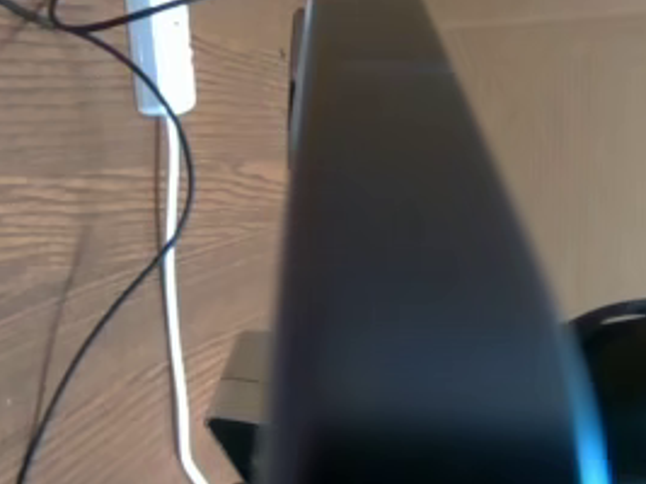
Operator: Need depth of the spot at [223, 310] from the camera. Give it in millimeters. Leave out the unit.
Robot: 777
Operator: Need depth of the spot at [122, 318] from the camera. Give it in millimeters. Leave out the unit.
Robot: 608
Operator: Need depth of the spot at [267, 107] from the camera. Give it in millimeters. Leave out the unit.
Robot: 883
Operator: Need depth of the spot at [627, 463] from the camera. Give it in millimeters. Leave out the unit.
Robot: 240
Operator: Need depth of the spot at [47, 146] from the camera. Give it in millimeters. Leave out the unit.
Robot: 524
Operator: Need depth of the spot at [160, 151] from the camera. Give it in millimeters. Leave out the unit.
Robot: 665
